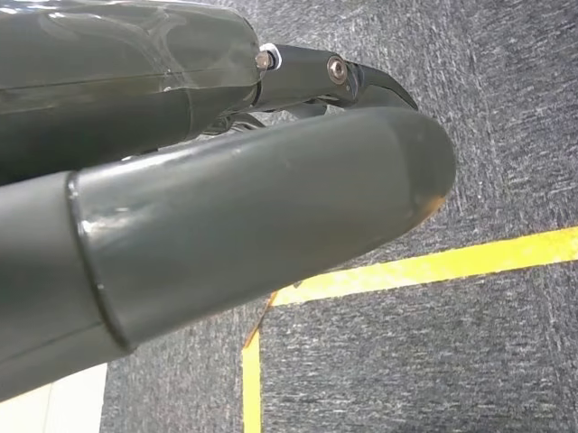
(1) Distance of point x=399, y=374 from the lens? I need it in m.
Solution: 0.604 m
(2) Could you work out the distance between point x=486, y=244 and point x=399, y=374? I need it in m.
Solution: 0.246 m
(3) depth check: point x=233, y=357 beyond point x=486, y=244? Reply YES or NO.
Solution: YES
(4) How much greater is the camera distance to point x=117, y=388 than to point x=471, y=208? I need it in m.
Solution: 0.329 m
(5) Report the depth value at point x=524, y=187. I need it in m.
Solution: 0.586 m
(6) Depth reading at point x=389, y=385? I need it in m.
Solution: 0.607 m
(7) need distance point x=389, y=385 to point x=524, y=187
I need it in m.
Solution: 0.376 m
